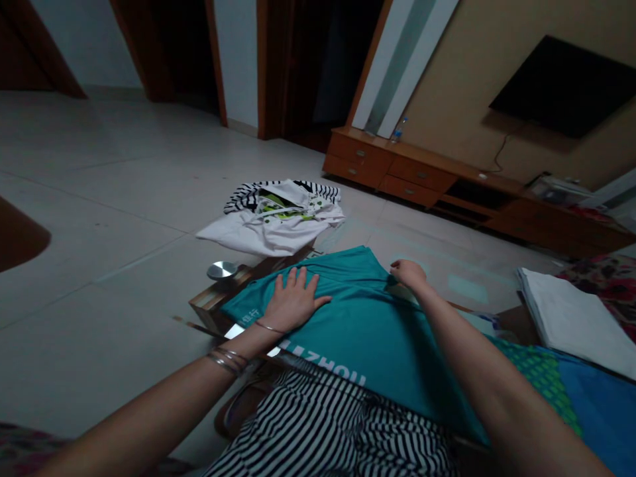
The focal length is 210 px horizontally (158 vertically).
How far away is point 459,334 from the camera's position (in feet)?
0.805

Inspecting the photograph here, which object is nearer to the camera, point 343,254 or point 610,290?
point 343,254

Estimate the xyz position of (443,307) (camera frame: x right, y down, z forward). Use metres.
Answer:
(0.197, 0.145, 0.289)

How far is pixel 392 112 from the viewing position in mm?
1610

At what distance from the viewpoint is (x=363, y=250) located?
1.774ft

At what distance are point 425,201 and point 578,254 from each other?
5.201ft

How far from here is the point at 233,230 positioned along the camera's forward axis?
0.535 metres

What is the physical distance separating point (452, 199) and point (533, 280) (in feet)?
4.151

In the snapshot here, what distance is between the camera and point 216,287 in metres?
0.498

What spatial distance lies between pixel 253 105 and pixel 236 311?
2.507m

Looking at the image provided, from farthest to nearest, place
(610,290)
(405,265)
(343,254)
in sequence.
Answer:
(610,290), (343,254), (405,265)

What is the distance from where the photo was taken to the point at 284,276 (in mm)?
444

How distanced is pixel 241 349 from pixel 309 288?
16.9 centimetres

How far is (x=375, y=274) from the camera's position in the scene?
48.0cm

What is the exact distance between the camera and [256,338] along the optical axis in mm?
297

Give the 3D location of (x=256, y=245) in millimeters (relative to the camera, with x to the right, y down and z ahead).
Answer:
(-134, 21, 501)

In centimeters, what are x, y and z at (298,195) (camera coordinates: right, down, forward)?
(-4.8, -15.3, 58.0)

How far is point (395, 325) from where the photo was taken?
385 millimetres

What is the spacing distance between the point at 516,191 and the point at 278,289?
202.4 cm

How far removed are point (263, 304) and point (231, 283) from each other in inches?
6.53

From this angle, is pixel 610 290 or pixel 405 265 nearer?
pixel 405 265

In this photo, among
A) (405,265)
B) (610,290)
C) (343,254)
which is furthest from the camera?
(610,290)
